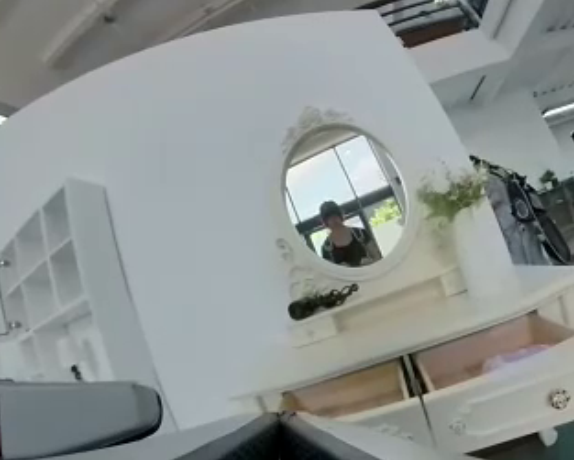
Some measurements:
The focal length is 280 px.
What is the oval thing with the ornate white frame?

It is a mirror.

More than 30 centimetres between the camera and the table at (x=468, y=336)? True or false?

True.

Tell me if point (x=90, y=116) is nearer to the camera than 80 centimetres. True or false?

False.

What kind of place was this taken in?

Indoors, in a bright white room

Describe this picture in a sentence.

A tilted view shows a white vanity with an oval mirror and open drawers against a white wall, with a person reflected in the mirror.

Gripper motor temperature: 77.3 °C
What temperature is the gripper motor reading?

77.3 °C

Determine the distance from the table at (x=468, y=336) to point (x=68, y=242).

The Euclidean distance from the table at (x=468, y=336) to point (x=68, y=242) measures 163.5 centimetres.

